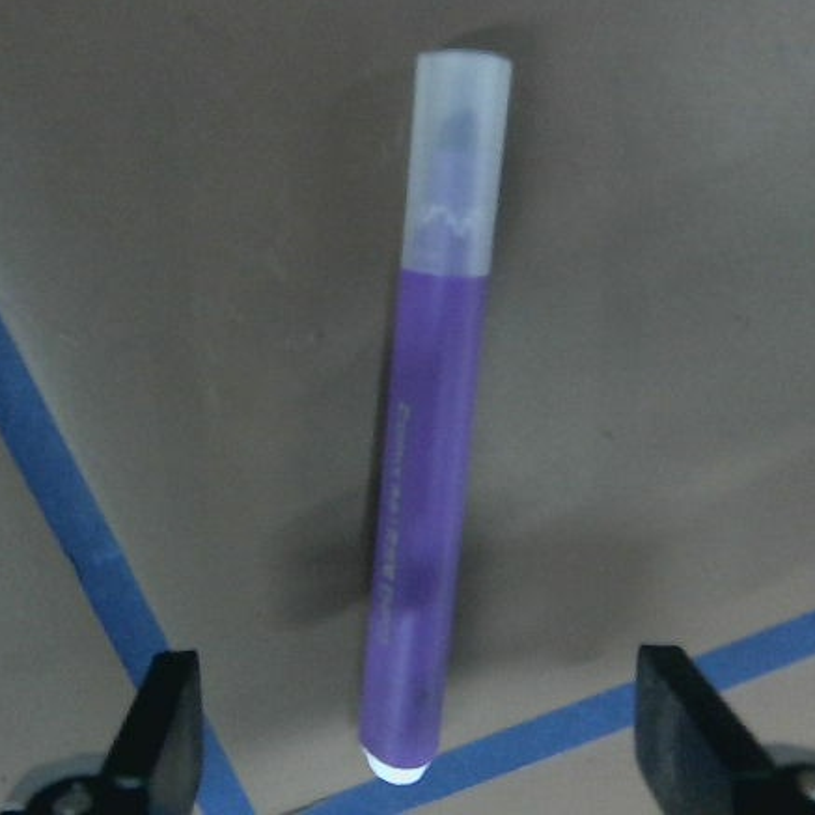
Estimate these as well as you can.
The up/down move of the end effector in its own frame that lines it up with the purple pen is 4 centimeters up.
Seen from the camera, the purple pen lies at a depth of 16 centimeters.
